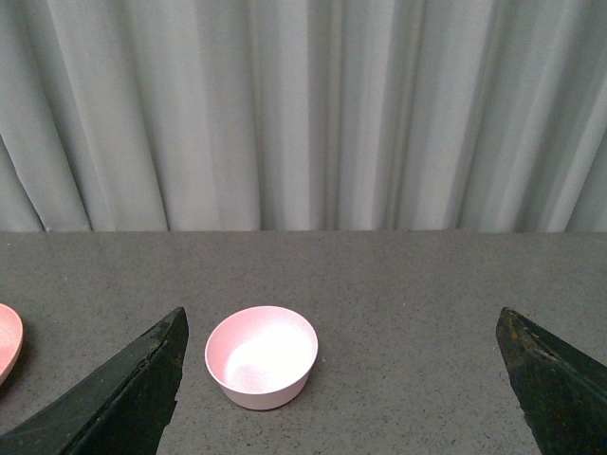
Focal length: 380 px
Give me the range from the camera to the bowl at column 260, row 353. Use cm.
43.9 cm
how far left or right do the fingers have to go to be in line with the bowl at column 260, row 353
Use cm.
5.9 cm to the left
To get the bowl at column 260, row 353 straight ahead of the gripper, up or down in its camera view?
down
